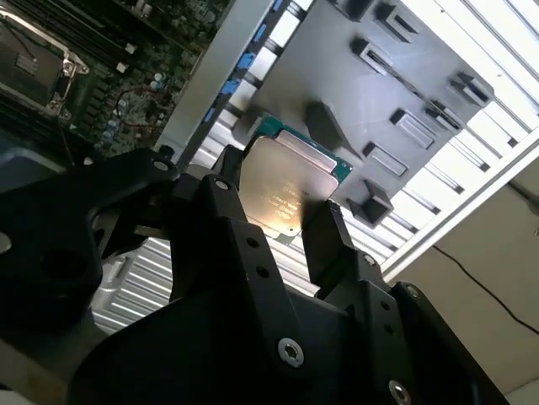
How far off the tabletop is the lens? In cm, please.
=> 37.6
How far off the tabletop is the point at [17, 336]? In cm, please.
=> 34.0
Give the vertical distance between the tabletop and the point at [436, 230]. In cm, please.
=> 0.0
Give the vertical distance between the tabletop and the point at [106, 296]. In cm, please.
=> 17.4
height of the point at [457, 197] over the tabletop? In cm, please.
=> 0.0
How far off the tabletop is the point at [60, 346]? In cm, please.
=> 34.0
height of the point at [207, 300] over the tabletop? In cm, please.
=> 32.3
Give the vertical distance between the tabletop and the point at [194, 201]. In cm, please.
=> 28.5
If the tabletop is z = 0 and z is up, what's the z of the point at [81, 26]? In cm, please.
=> 2.6
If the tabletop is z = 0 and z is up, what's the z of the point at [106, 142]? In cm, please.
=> 2.5
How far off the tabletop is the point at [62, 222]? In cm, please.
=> 31.9
